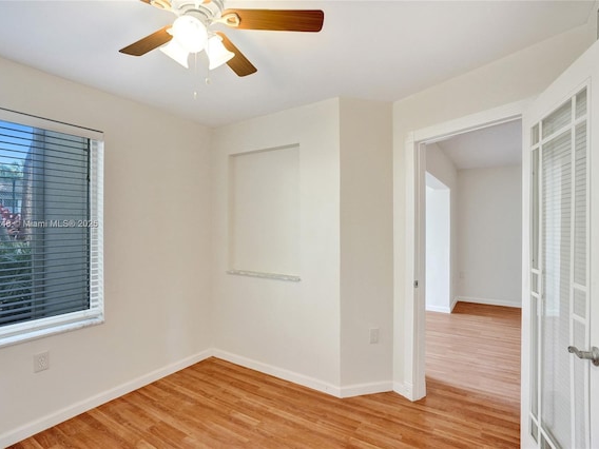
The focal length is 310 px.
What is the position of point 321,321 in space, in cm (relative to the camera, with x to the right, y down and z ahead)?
(19, 84, 265)

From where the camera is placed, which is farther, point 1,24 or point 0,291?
point 0,291

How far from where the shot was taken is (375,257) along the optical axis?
2611 millimetres

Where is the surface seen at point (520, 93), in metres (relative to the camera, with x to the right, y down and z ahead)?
(1.34, -0.80, 1.87)

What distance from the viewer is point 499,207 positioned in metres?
5.71

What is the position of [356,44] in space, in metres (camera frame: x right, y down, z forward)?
(0.33, -1.04, 1.78)

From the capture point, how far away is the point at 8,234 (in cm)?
200

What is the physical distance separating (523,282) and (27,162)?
10.6 ft

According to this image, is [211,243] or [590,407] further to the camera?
[211,243]

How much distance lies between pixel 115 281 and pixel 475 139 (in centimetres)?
424

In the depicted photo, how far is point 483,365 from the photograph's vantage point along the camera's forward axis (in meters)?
3.15

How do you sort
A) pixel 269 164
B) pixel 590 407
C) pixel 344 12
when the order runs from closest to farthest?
pixel 590 407, pixel 344 12, pixel 269 164

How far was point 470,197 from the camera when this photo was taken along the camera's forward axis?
6.00 meters

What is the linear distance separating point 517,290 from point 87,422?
637 cm

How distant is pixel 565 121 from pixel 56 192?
3.08m

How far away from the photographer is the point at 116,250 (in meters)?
2.55

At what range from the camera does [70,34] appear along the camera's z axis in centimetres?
171

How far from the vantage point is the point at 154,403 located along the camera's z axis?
2.45 m

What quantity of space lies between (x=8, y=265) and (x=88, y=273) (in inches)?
19.3

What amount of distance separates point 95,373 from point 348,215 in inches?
92.1

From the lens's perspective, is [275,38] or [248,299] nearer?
[275,38]

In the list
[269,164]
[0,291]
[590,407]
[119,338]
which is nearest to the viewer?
[590,407]

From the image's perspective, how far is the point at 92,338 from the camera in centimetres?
238
